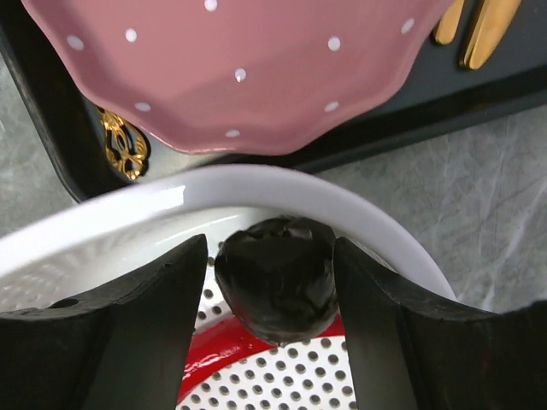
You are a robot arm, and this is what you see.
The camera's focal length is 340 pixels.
jaw tips to the pink dotted plate at (x=248, y=68) forward along the gripper's axis:
2.9 in
hand lateral shift for the pink dotted plate at (x=248, y=68):
0.4 in left
